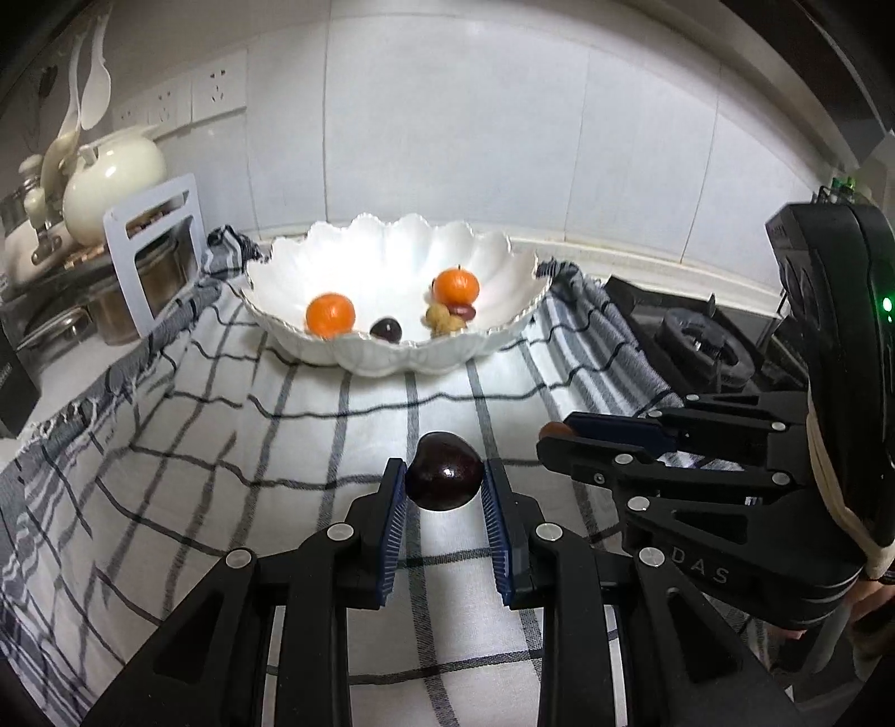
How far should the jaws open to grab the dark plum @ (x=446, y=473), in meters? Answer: 0.025 m
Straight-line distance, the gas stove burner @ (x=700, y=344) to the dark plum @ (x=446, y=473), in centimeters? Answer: 32.2 cm
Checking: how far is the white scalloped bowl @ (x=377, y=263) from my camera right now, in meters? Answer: 0.402 m
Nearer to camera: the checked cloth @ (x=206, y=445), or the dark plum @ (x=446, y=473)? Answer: the dark plum
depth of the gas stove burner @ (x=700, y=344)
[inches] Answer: 11.1 in
